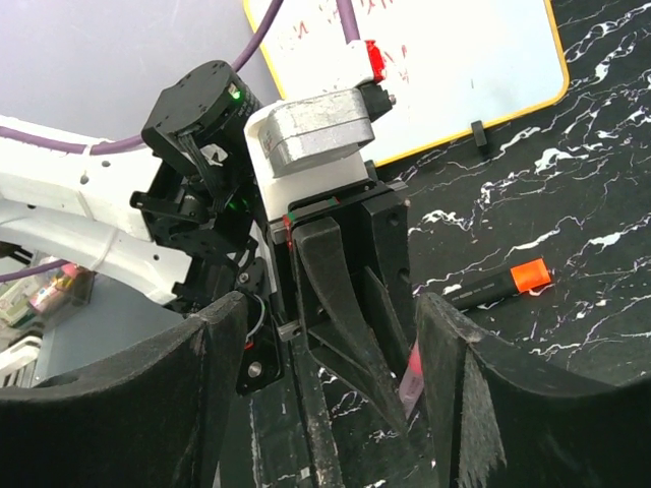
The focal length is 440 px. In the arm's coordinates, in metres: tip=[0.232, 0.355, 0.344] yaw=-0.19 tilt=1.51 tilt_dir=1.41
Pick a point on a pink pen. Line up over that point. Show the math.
Pink pen: pixel (410, 393)
Where the gripper would land: (513, 462)
Error right in the image: about -0.008 m
Error up in the image: about -0.004 m
Image right, in the arm's axes = (cos(yaw), sin(yaw)) = (cos(-0.19), sin(-0.19)) = (0.982, -0.189)
Image up, in the arm's axes = (-sin(yaw), cos(yaw)) = (0.189, 0.982)
Move = error right * image right + error up * image up = -0.008 * (0.982, -0.189) + (-0.004) * (0.189, 0.982) = (-0.009, -0.002) m
New position = tip + move = (0.232, 0.355) + (-0.009, -0.002) = (0.223, 0.353) m
Distance to move = sqrt((-0.009)^2 + (-0.002)^2) = 0.009 m
Already lined up (within 0.02 m)? 0.009 < 0.02, so yes
